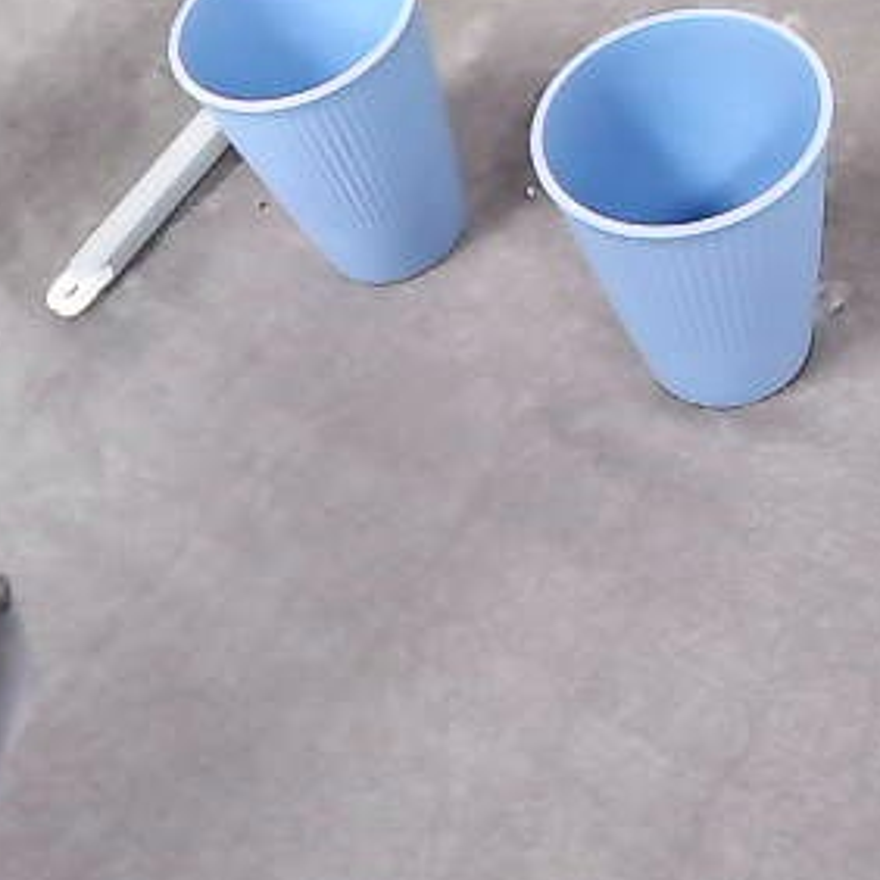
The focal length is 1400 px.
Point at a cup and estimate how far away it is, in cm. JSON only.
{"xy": [681, 135], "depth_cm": 43.4}
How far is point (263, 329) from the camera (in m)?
0.523
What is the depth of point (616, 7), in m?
0.570
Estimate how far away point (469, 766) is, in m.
0.408
